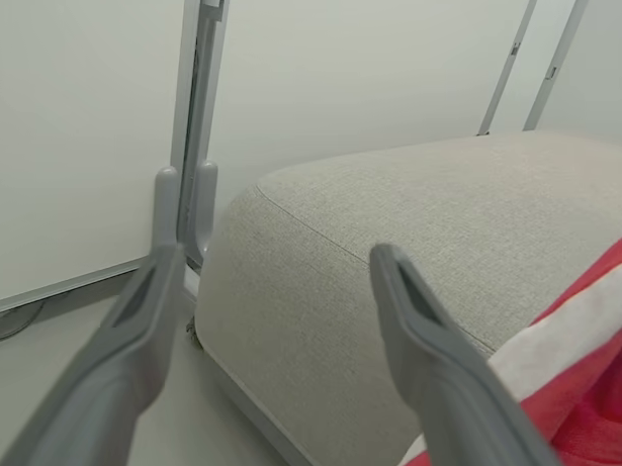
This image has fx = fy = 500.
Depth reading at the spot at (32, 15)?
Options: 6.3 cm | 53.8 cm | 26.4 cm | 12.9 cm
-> 53.8 cm
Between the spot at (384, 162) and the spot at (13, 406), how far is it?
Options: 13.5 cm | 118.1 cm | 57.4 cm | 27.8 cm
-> 57.4 cm
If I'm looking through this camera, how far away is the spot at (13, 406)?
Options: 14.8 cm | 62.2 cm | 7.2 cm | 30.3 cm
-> 62.2 cm
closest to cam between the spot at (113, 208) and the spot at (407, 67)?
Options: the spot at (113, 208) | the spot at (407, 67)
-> the spot at (113, 208)
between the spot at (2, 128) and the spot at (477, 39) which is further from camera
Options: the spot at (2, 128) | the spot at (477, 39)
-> the spot at (477, 39)
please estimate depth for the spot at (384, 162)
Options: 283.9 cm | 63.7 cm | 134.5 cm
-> 63.7 cm
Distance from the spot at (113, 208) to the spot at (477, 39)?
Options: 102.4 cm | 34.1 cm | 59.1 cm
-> 102.4 cm
